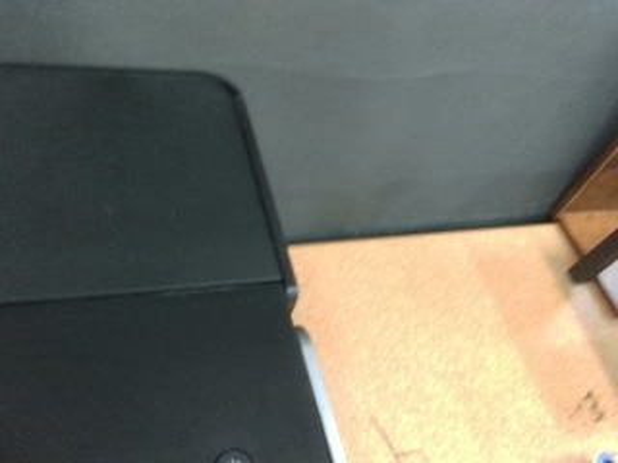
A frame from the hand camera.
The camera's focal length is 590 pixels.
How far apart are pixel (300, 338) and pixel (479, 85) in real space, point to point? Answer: 17.3 in
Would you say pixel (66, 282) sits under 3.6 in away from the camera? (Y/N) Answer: N
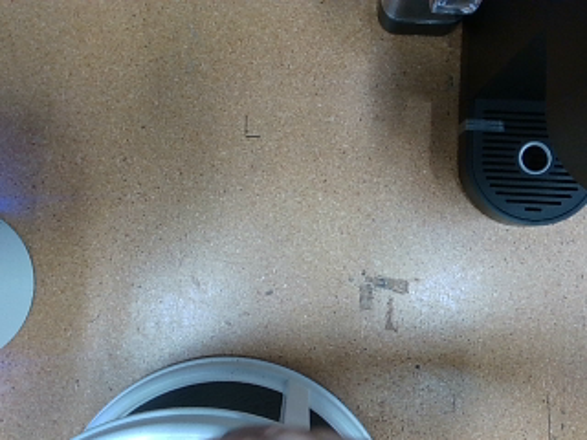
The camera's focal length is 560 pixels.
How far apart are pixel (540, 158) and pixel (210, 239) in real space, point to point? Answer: 11.8 in
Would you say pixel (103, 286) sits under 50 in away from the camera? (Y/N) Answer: Y
